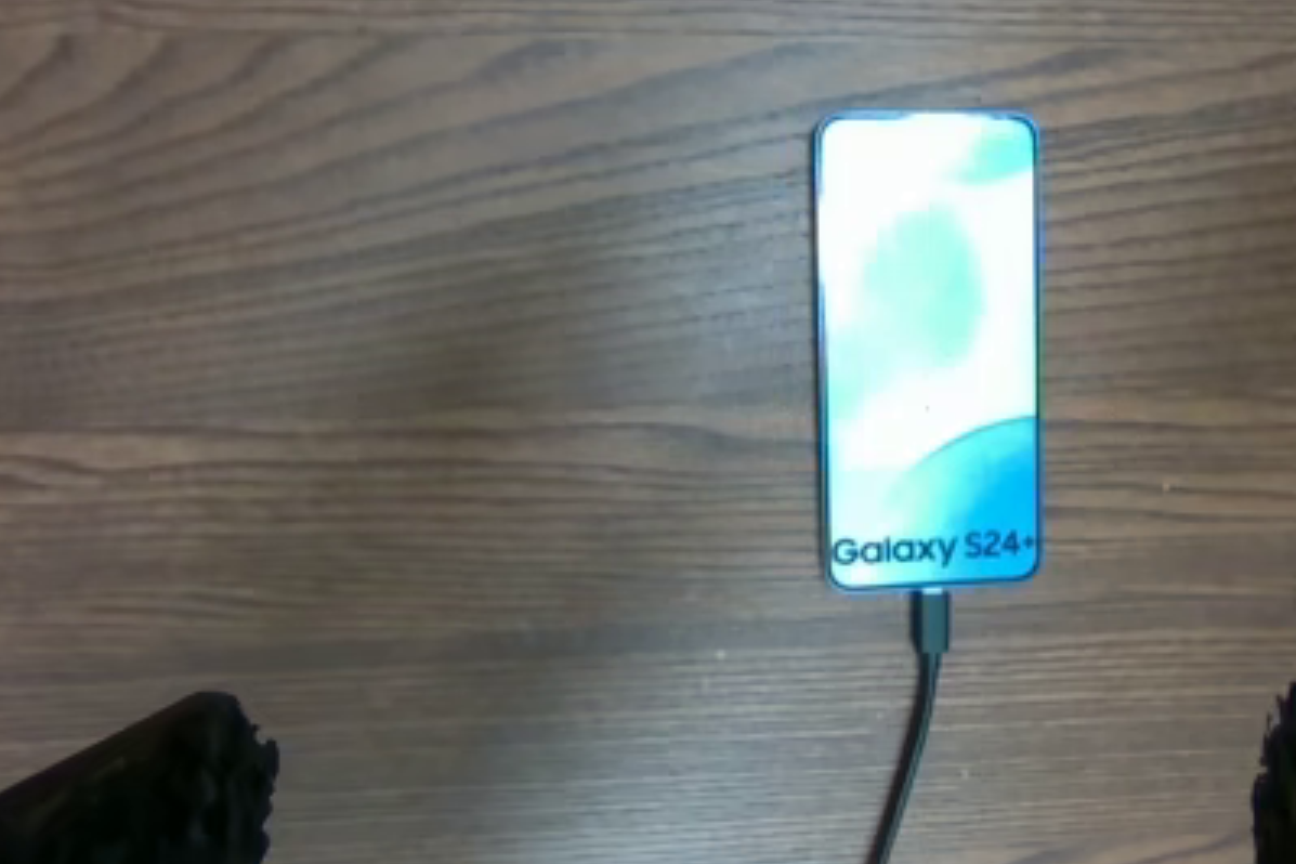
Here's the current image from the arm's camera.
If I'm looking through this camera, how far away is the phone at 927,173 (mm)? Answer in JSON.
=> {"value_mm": 346}
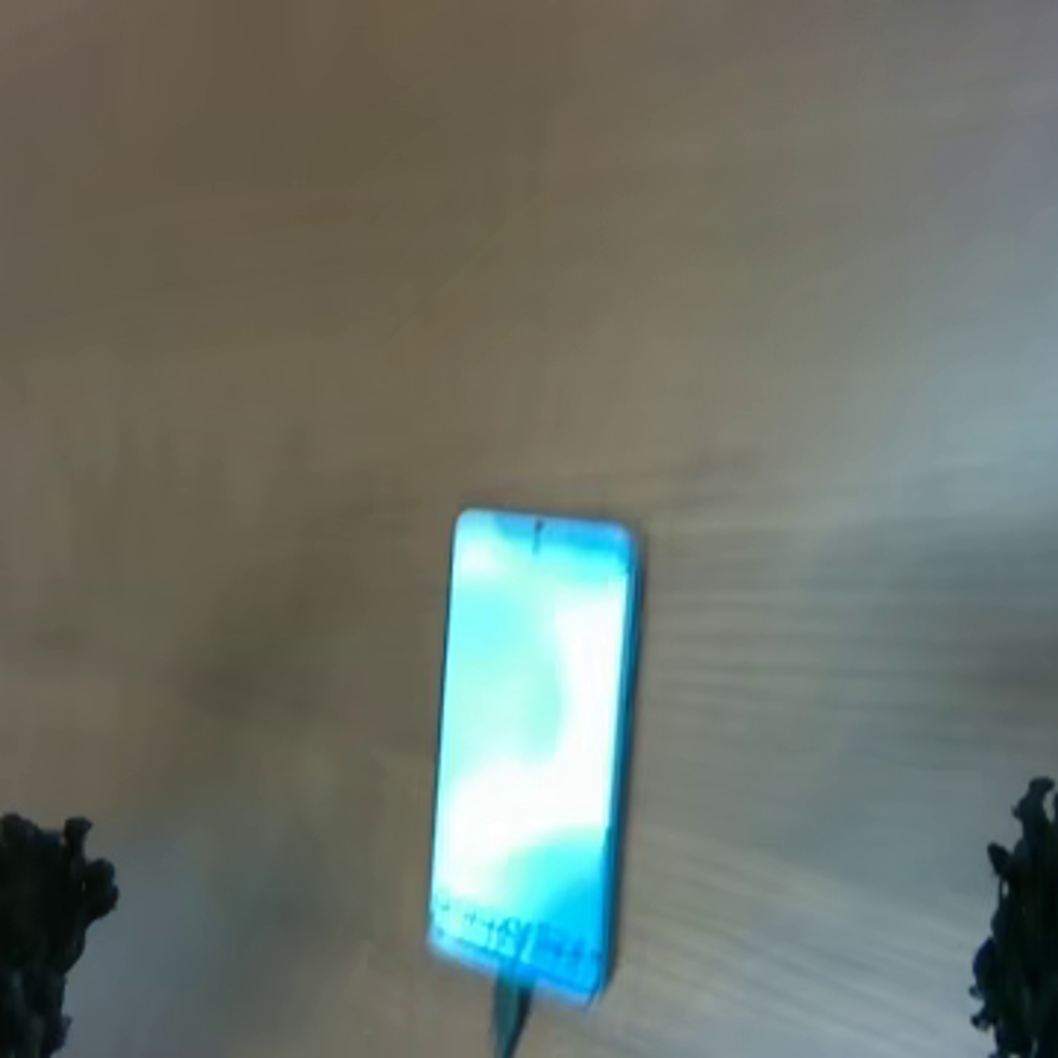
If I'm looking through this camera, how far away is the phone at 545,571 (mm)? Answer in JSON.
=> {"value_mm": 346}
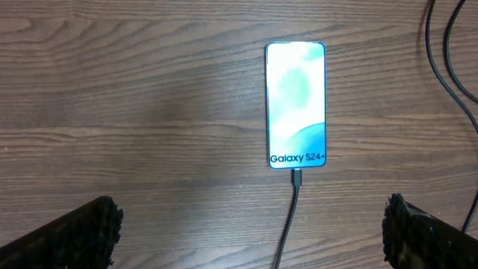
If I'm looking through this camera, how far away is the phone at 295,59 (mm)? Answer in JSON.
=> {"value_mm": 346}
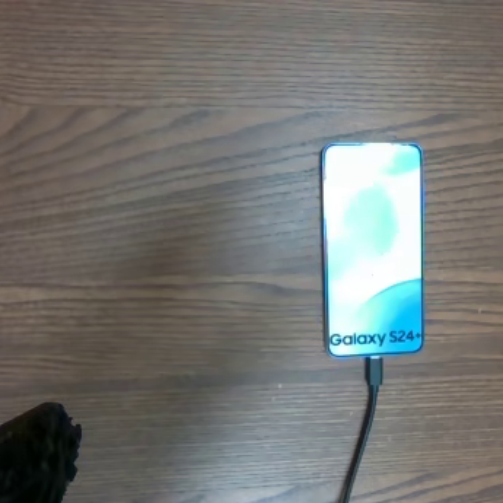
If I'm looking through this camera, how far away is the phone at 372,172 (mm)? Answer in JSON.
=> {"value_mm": 346}
